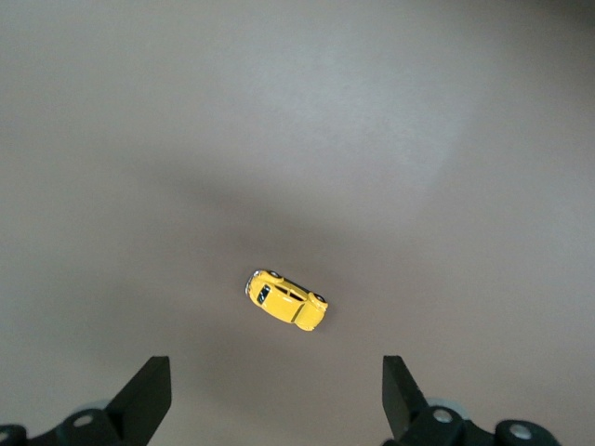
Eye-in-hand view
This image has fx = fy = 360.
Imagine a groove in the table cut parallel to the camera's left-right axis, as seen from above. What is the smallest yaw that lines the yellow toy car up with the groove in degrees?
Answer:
approximately 31°
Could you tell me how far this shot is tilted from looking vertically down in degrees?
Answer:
approximately 13°
